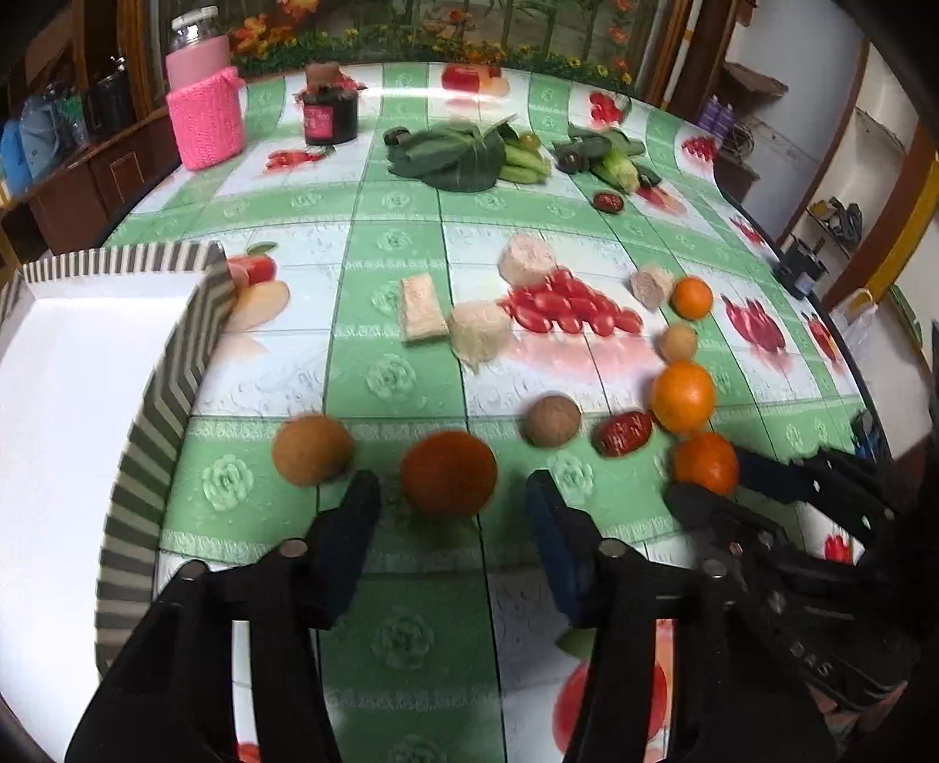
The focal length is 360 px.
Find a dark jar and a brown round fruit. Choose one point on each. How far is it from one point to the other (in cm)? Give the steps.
Dark jar: at (330, 110), depth: about 25.7 cm
Brown round fruit: at (552, 422), depth: about 12.9 cm
Gap in the image plane: about 31.5 cm
Depth gap = 25.7 - 12.9 = 12.8 cm
Total distance = sqrt(gap in the image plane^2 + depth gap^2) = sqrt(31.5^2 + 12.8^2) = 34.0 cm
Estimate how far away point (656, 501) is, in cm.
13.3
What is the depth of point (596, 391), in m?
0.161
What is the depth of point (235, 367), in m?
0.145
